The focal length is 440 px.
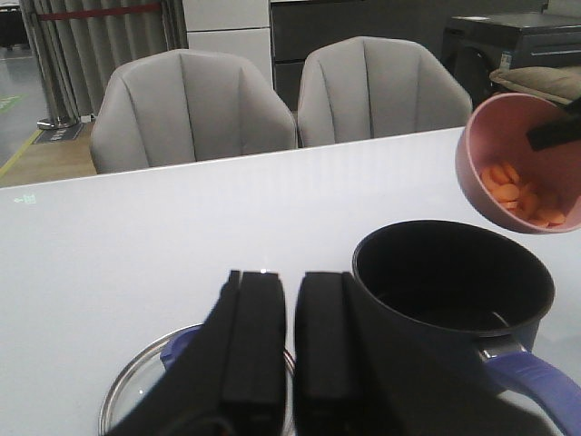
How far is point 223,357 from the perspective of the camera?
0.078m

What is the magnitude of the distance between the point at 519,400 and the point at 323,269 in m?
0.254

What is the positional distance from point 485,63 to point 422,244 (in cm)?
188.0

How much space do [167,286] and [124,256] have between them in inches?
4.06

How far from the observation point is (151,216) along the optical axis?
70.7 cm

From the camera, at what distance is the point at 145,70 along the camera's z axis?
1111mm

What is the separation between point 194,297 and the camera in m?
0.524

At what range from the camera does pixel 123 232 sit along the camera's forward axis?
667 mm

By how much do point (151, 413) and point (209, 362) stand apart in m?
0.014

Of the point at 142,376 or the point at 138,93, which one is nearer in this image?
the point at 142,376

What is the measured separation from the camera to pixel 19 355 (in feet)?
1.491

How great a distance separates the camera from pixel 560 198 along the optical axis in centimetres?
40.4

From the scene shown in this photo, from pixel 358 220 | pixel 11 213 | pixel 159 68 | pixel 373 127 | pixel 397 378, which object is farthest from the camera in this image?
pixel 373 127

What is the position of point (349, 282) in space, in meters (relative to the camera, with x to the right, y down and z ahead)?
(0.014, 0.020, 0.107)

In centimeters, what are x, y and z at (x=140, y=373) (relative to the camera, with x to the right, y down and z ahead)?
(-14.3, 16.7, 42.5)

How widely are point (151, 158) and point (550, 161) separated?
93.3 cm

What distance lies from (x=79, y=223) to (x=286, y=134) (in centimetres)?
57.0

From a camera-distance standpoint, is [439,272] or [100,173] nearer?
[439,272]

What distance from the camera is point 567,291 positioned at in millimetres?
496

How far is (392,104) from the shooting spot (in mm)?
1269

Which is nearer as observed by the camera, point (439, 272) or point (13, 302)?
point (439, 272)

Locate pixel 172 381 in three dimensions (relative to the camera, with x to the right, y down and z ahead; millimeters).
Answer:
(-19, 30, 72)

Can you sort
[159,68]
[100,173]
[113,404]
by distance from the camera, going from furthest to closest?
[159,68] → [100,173] → [113,404]
